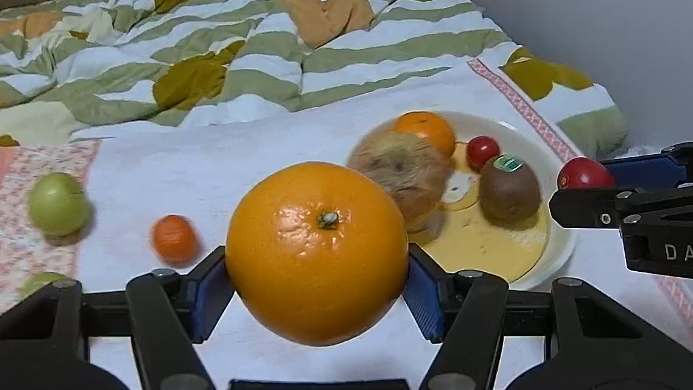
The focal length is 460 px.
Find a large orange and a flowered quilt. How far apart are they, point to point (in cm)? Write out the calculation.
Large orange: pixel (317, 242), depth ≈ 11.9 cm
Flowered quilt: pixel (138, 52), depth ≈ 93.9 cm
Gap across the image ≈ 46.7 cm
Depth gap = 93.9 - 11.9 = 82.0 cm
Total distance = sqrt(gap across the image^2 + depth gap^2) = sqrt(46.7^2 + 82.0^2) = 94.4 cm
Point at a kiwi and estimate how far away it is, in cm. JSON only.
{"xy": [510, 198], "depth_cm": 33.2}
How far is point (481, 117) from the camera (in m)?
0.414
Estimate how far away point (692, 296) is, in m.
0.270
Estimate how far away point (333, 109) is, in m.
0.484
